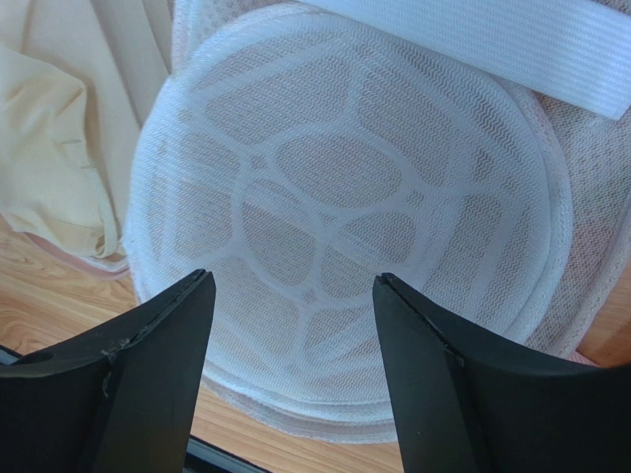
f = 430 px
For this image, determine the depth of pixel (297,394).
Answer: approx. 17.8 centimeters
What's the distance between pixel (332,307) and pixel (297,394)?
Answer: approx. 4.0 centimeters
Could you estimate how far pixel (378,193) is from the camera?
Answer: approx. 15.7 centimeters
